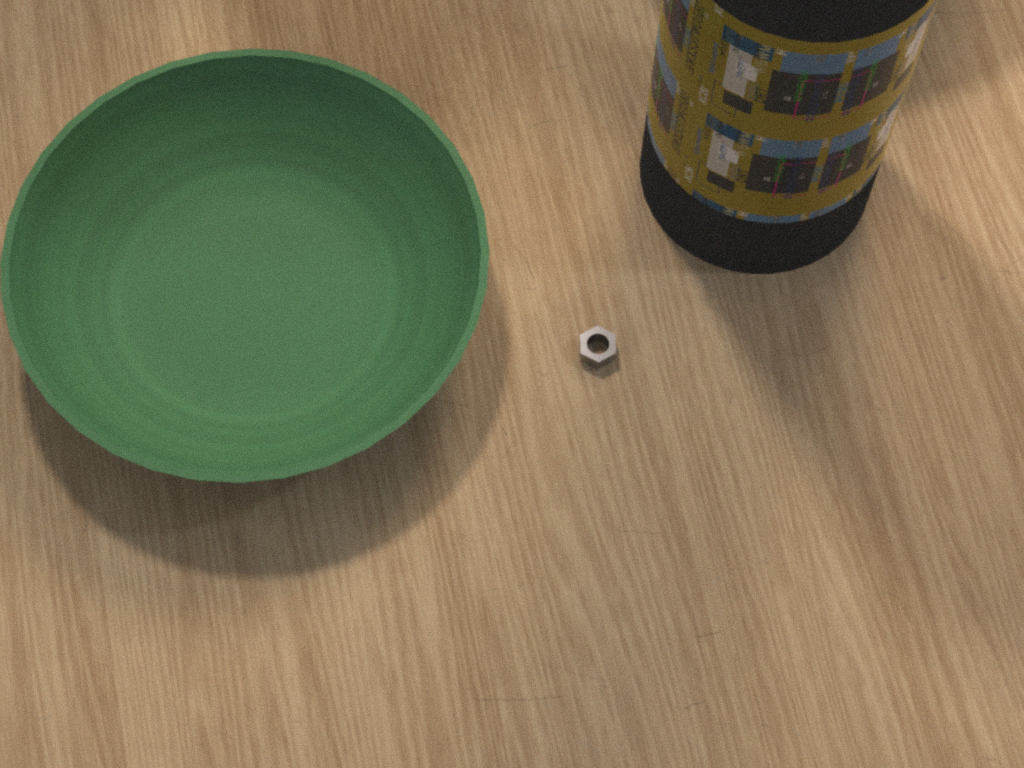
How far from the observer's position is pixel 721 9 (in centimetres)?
63.4

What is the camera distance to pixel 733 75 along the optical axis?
65.9cm

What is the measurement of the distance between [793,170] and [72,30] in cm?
29.6

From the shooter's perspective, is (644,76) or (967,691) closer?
(967,691)

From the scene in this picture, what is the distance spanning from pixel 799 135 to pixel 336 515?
0.208 meters

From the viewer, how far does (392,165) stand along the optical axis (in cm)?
76.8

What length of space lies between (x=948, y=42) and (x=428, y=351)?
249 mm

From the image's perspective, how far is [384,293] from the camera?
761 mm

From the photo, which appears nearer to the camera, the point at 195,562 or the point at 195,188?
the point at 195,562

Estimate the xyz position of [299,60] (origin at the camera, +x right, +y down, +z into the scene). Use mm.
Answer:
(-79, -120, 765)

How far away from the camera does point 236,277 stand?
2.504 ft

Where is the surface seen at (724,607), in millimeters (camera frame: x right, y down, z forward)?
(74, 78, 718)

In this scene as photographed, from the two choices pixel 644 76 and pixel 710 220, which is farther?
pixel 644 76

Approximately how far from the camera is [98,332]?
747 mm

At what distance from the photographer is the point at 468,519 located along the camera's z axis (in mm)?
730

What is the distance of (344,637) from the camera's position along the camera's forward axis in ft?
2.336

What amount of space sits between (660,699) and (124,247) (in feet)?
0.843

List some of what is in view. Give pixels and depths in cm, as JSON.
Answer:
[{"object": "nut", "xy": [597, 337], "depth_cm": 75.6}]
